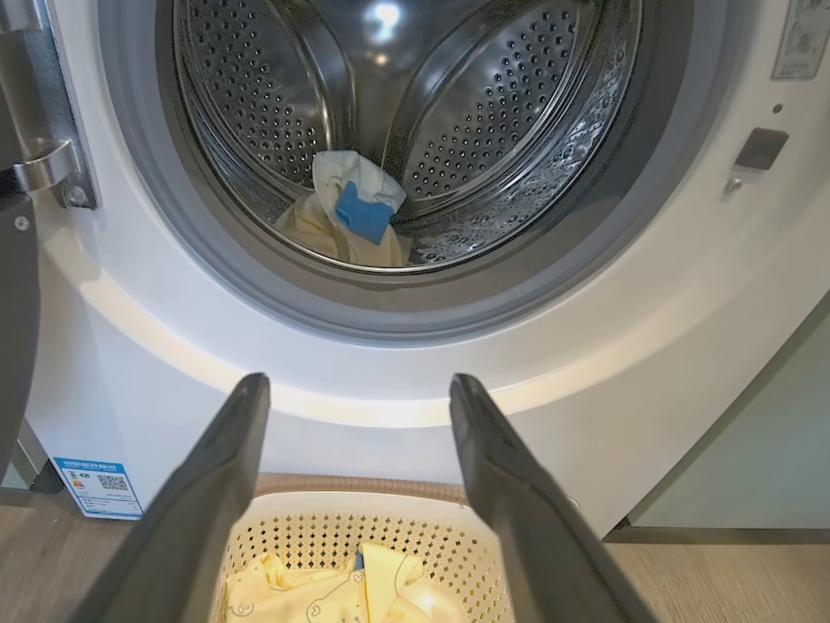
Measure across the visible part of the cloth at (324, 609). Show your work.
Actual size ≈ 19.1 cm
Endpoints: (227, 609), (419, 609)
Apparent size = 419 − 227 = 192 px
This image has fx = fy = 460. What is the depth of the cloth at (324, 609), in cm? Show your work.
Depth = focal length × actual size / apparent size = 460 × 19.1 / 192 = 45.8 cm
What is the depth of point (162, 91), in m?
0.253
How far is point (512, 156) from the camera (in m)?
0.636
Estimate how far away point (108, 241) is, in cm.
30.5
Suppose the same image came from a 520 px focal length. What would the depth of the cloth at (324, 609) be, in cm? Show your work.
Depth = focal length × actual size / apparent size = 520 × 19.1 / 192 = 51.7 cm
